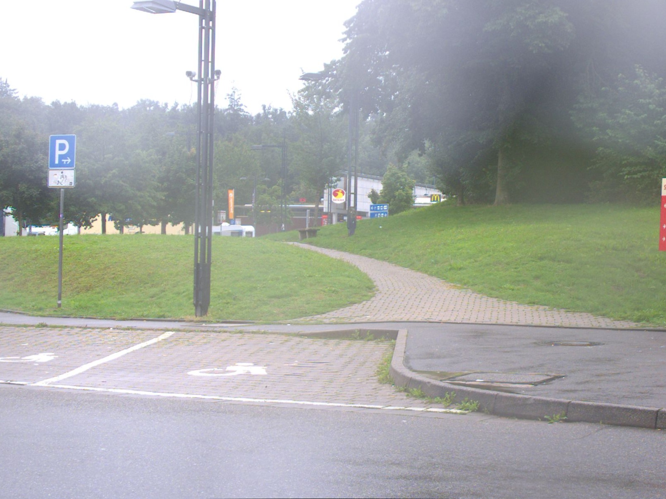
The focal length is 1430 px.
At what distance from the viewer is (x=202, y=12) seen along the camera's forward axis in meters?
22.9

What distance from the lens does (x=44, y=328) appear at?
22.0m

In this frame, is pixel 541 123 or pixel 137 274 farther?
pixel 541 123

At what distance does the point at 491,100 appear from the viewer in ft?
160

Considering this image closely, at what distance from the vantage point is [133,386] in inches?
568

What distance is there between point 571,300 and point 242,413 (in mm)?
12058

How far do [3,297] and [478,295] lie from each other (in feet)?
32.1

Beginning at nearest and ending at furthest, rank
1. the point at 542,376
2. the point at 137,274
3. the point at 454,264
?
the point at 542,376 → the point at 137,274 → the point at 454,264

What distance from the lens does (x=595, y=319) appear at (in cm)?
2071

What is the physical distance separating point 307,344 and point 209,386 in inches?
169

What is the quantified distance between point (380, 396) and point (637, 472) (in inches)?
171

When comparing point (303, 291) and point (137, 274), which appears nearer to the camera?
point (303, 291)

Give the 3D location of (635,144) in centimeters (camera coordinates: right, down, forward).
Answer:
(868, -300, 4095)

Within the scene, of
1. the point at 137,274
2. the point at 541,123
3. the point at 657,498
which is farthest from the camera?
the point at 541,123

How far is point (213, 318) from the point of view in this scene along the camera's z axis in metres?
23.0

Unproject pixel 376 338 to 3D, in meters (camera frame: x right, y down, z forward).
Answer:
(0.58, 1.18, 19.00)

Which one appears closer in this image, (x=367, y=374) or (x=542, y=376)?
(x=542, y=376)

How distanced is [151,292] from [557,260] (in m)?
8.32

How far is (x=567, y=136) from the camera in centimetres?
4948

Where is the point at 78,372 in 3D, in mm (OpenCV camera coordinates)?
(-2850, 1375, 15985)

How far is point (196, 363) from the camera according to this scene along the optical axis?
661 inches

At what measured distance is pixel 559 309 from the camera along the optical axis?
22.3m

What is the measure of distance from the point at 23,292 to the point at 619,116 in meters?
20.2
